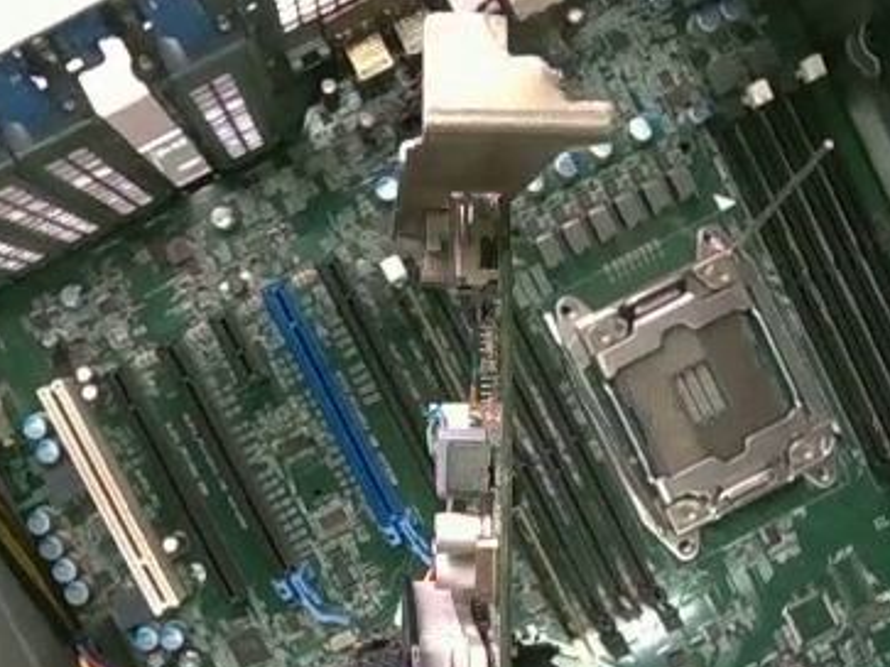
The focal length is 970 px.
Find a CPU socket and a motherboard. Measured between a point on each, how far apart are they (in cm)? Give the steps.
CPU socket: at (704, 398), depth ~ 33.8 cm
Motherboard: at (241, 364), depth ~ 32.5 cm
Gap in the image plane ~ 16.1 cm
Depth gap = 33.8 - 32.5 = 1.3 cm
Total distance = sqrt(gap in the image plane**2 + depth gap**2) = sqrt(16.1**2 + 1.3**2) = 16.2 cm
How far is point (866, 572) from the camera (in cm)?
34.5
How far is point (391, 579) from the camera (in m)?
0.339
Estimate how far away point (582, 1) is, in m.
0.333
